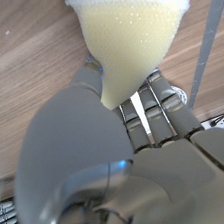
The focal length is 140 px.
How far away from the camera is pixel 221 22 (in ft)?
0.568

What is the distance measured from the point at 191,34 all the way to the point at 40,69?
0.199 m

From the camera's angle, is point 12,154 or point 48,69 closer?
point 48,69

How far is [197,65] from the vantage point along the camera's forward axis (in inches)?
9.33

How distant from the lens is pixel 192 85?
28.8cm

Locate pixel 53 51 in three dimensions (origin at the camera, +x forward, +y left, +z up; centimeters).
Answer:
(16.2, 6.3, 6.1)

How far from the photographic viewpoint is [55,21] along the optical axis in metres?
0.137

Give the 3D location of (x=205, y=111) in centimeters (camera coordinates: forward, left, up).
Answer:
(44.9, -32.6, 0.1)

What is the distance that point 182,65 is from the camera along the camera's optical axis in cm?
22.7

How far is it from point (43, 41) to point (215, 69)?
0.976ft

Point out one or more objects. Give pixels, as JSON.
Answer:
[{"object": "sponge", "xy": [129, 46]}]

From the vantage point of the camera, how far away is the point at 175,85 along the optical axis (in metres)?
0.273

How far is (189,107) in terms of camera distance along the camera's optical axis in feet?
1.289

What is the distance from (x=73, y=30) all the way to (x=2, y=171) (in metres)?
0.489

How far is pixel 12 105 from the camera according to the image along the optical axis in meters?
0.220

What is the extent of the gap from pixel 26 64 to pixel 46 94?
0.054 meters

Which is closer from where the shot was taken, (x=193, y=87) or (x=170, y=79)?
(x=170, y=79)

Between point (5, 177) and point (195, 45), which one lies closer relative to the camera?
point (195, 45)
